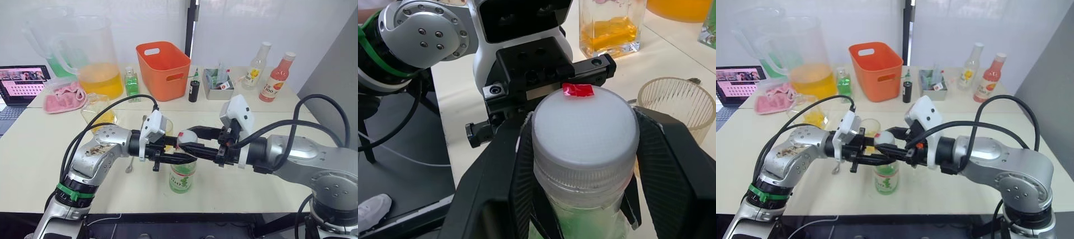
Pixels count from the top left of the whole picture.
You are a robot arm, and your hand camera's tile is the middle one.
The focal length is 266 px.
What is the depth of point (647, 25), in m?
0.520
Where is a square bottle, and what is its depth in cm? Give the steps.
Location: (613, 15)
Endpoints: (579, 13), (643, 13)
Span in pixels = 643 - 579 = 64 px
Physical span ≈ 10.2 cm
Distance from the camera = focal length × physical span / span in pixels = 266 × 10.2 / 64 = 42.4 cm
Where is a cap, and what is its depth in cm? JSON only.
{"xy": [584, 133], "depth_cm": 8.7}
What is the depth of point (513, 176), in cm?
6.2
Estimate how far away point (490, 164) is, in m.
0.065
